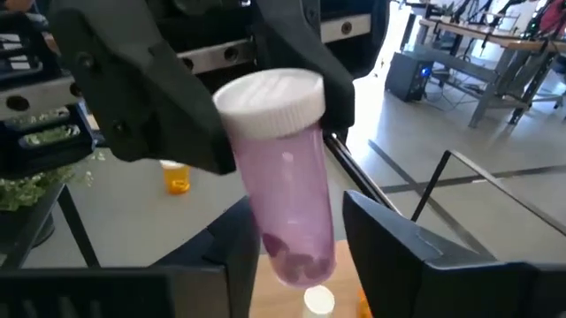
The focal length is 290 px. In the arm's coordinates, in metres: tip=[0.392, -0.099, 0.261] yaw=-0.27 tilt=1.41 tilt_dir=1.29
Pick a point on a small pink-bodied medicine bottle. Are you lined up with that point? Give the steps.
Small pink-bodied medicine bottle: at (282, 208)
Spot straight below the gripper: (307, 206)
Offset right in the image: about -0.012 m
Offset up in the image: about -0.031 m
Image right, in the arm's axes = (cos(yaw), sin(yaw)) = (cos(-0.27), sin(-0.27)) = (0.964, -0.267)
Image up, in the arm's axes = (-sin(yaw), cos(yaw)) = (0.267, 0.964)
Move = offset right * image right + offset up * image up = -0.012 * (0.964, -0.267) + (-0.031) * (0.267, 0.964) = (-0.020, -0.027) m
New position = tip + move = (0.392, -0.099) + (-0.020, -0.027) = (0.372, -0.126) m
Distance to move = sqrt((-0.020)^2 + (-0.027)^2) = 0.034 m
Lined up (within 0.02 m)? 0.034 >= 0.02, so no
